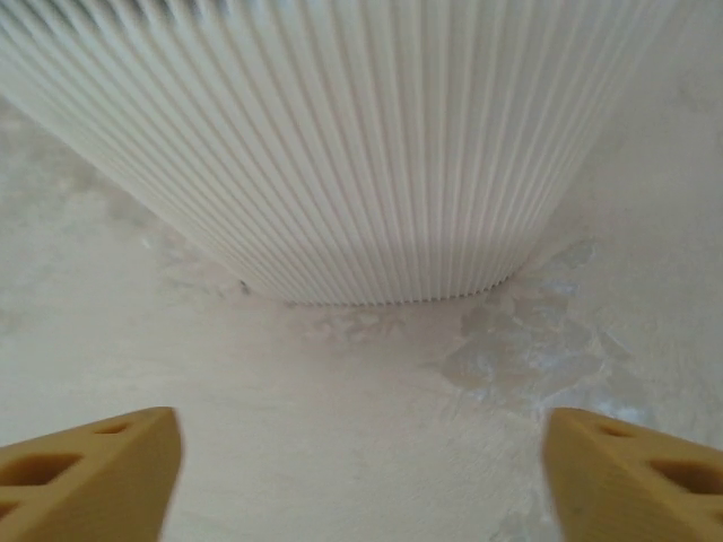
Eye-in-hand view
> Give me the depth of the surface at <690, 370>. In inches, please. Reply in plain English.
The camera sees the surface at <690, 370> at a depth of 8.8 in.
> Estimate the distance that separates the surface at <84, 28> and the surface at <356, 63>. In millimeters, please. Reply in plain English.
Straight-line distance, the surface at <84, 28> to the surface at <356, 63>: 57 mm.
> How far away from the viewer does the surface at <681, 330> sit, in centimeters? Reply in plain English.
The surface at <681, 330> lies at roughly 23.1 cm from the camera.
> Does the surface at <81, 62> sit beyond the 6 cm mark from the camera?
yes
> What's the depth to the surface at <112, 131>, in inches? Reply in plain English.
The surface at <112, 131> has a depth from the camera of 4.9 in.
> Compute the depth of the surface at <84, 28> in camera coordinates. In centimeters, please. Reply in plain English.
Along the camera's viewing axis, the surface at <84, 28> is 9.2 cm out.
